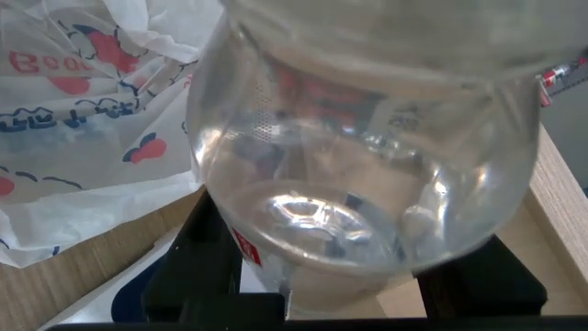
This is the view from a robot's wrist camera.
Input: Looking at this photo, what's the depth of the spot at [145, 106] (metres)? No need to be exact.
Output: Close to 0.24 m.
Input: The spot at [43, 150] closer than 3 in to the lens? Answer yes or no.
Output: No
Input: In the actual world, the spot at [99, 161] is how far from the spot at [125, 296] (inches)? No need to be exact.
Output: Just about 4 in.
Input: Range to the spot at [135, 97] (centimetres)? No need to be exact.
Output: I'd estimate 25 cm.
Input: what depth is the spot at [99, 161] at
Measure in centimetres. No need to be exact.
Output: About 20 cm.
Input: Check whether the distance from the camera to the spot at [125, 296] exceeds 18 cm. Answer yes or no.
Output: No
